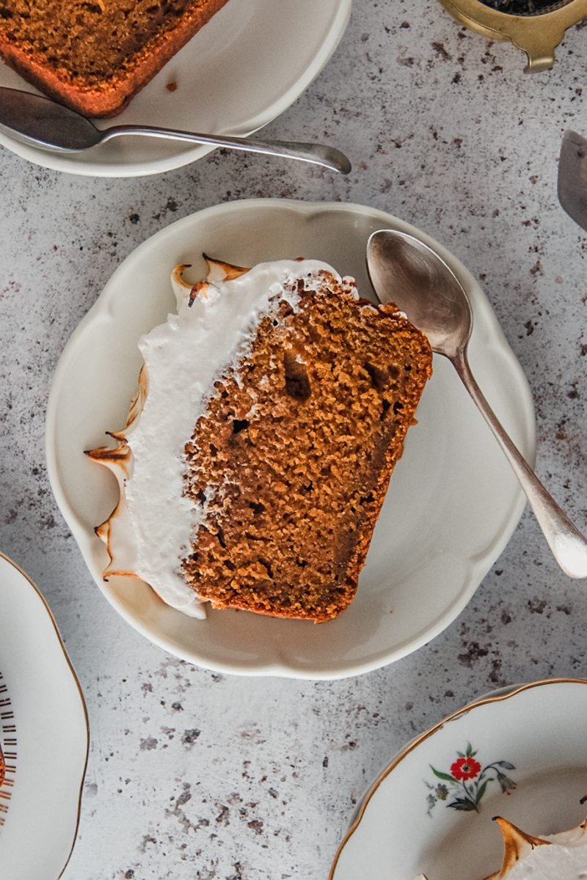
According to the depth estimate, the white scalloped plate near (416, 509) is 41.6 cm from the camera.
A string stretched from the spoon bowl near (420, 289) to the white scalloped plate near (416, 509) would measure 7.6 cm.
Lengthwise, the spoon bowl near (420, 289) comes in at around 4.7 cm.
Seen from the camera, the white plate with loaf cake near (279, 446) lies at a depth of 38.5 cm.
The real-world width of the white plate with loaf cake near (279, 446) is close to 15.8 cm.
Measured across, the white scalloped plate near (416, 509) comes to 15.9 cm.
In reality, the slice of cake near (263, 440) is 8.4 cm wide.
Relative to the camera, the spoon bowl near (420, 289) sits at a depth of 39.6 cm.
